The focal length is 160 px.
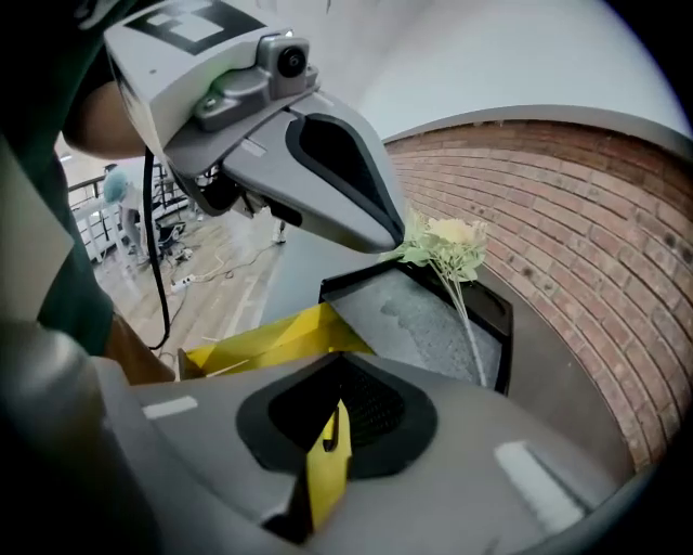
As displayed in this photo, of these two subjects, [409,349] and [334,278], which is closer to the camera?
[409,349]

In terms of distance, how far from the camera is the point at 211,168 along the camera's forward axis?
0.226 feet

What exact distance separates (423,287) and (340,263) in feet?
0.557

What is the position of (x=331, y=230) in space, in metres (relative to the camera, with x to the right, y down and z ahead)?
(-0.008, -0.027, 0.103)

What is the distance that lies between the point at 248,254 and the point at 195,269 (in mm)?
595

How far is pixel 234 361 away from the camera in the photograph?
141 millimetres

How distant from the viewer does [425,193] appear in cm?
110.4

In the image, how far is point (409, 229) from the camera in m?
0.256

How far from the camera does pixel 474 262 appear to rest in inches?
9.74

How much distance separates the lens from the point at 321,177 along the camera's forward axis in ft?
0.299

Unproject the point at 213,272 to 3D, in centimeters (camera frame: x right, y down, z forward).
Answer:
(-128.5, 0.0, 136.3)

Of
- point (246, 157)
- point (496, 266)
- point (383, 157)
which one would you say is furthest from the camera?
point (496, 266)

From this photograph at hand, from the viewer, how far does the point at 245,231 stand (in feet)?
7.014

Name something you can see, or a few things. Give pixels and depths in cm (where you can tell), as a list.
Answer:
- curved brick wall (564, 218)
- black-rimmed grey tray (434, 314): 18.7 cm
- thin yellow strip (328, 468)
- yellow box (271, 338): 16.0 cm

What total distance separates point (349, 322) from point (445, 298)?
0.149 metres

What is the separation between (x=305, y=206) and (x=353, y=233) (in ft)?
0.109

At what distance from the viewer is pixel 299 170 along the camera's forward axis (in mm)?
85

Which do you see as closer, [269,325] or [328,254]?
[269,325]
